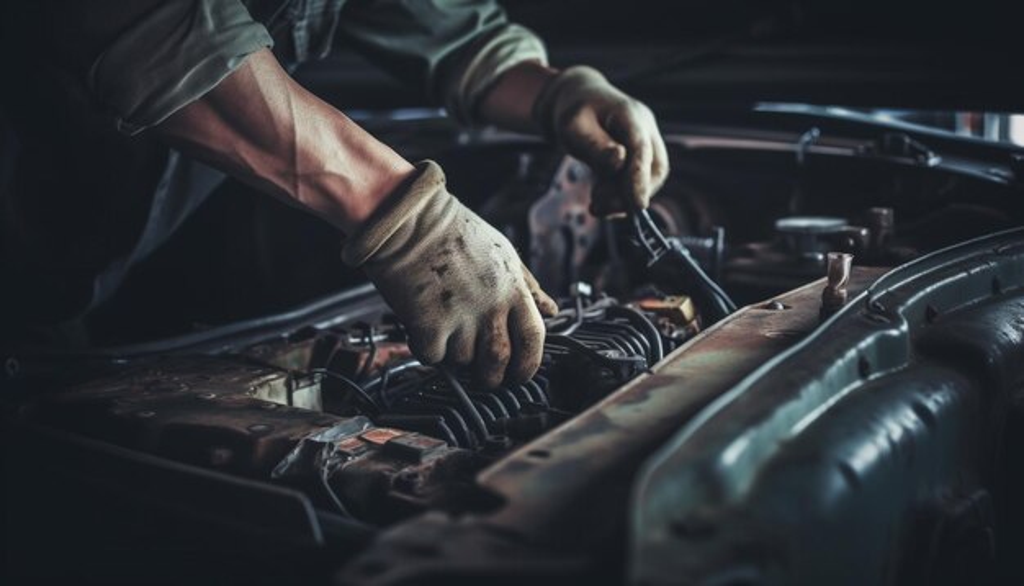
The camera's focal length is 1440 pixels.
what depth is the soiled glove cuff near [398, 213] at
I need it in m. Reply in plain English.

The soiled glove cuff near [398, 213] sits about 1.01 m away.

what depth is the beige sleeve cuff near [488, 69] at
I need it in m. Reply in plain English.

The beige sleeve cuff near [488, 69] sits about 1.41 m away.

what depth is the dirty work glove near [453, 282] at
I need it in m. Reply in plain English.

The dirty work glove near [453, 282] sits about 1.03 m away.

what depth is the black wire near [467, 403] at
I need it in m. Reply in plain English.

The black wire near [467, 403] sits about 1.00 m away.

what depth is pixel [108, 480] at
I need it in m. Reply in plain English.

Pixel [108, 480] sits about 0.89 m away.

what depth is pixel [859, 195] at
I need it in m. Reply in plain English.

Pixel [859, 195] sits about 1.44 m away.

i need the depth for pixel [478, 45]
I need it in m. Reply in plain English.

Looks like 1.42 m.

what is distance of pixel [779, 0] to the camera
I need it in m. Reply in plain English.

It's 1.49 m away.

